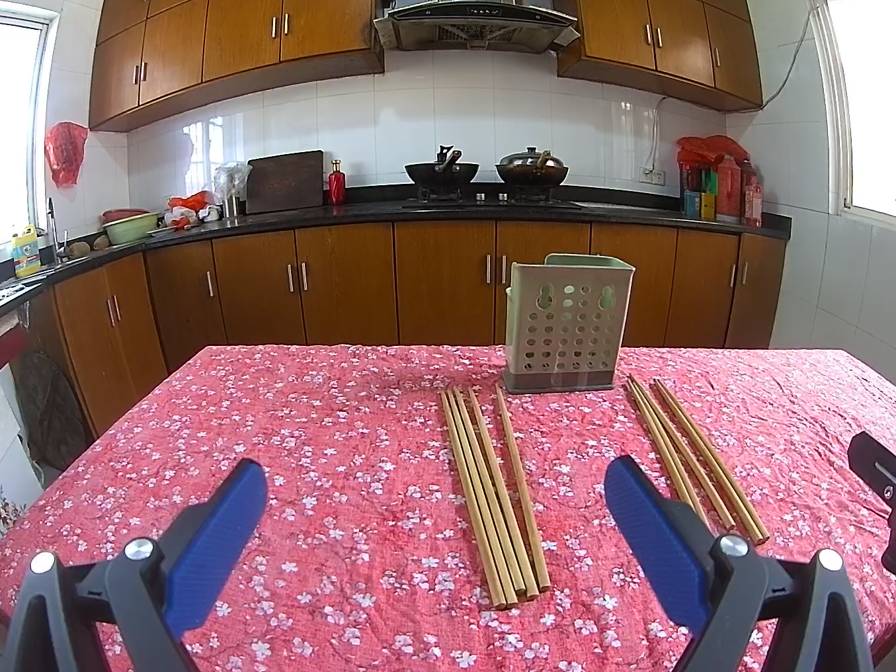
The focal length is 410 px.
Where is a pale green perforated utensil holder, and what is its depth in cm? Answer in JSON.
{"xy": [566, 307], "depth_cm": 39.6}
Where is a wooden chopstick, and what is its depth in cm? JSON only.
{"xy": [507, 426], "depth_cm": 36.8}
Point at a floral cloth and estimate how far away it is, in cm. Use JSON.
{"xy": [353, 645], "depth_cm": 17.2}
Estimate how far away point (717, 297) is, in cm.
152.6
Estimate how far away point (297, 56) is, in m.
1.304
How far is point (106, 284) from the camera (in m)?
1.169
